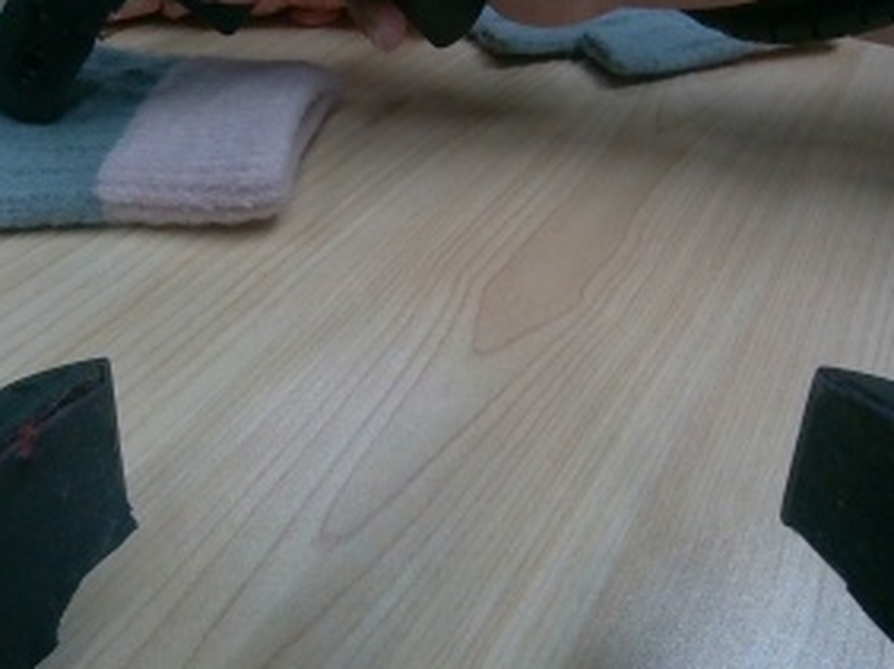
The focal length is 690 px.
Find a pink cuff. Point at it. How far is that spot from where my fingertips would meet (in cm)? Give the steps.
Where the fingertips would meet: pixel (448, 410), depth: about 11.4 cm
Pink cuff: pixel (210, 150), depth: about 19.2 cm
Forward = object depth - fingertip depth = 19.2 - 11.4 = 7.8 cm
Right of the fingertips: about -6.0 cm
Down from the fingertips: about -6.7 cm
Total distance = sqrt(forward^2 + right^2 + down^2) = sqrt(7.8^2 + (-6.0)^2 + (-6.7)^2) = 11.9 cm
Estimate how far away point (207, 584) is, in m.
0.124
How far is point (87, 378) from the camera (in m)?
0.083
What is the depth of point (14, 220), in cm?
18.8
